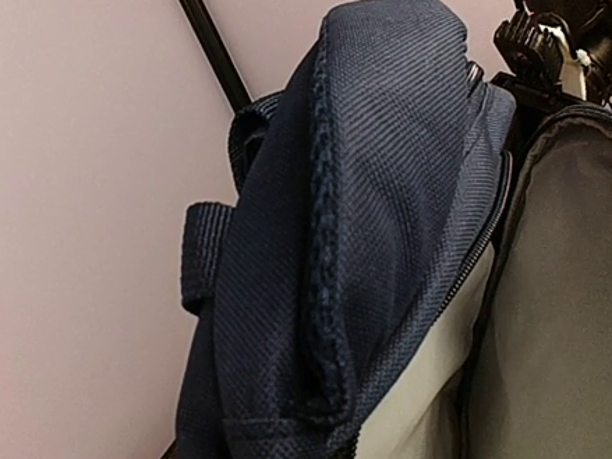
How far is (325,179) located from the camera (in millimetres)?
78

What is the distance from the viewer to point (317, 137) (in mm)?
82

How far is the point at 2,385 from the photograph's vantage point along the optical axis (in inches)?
19.03

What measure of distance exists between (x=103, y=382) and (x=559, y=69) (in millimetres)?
643

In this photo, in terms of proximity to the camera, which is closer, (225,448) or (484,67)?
(225,448)

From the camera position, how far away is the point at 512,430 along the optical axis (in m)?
0.166

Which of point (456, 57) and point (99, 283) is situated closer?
point (456, 57)

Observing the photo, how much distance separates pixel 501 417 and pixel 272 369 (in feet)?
0.469

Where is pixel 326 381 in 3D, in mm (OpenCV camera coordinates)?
(3, 23, 71)

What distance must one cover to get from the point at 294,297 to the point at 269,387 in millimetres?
15

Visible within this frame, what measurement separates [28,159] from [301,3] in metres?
0.515

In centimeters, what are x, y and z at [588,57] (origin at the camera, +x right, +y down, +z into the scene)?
(22.6, -13.3, 31.7)

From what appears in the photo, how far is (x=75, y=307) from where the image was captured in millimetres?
589

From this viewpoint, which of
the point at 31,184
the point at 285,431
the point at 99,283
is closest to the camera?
the point at 285,431

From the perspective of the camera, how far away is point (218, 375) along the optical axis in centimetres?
8.0

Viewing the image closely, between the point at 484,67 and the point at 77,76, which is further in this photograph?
the point at 484,67

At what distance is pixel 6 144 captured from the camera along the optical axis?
1.736ft

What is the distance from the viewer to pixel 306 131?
0.288ft

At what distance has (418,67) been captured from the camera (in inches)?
3.78

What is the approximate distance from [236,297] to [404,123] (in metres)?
0.045

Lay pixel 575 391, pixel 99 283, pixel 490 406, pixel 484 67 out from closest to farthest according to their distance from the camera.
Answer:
pixel 575 391, pixel 490 406, pixel 99 283, pixel 484 67

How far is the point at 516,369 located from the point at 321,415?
5.24 inches

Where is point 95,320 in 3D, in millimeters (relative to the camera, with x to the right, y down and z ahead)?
(-290, 127, 611)
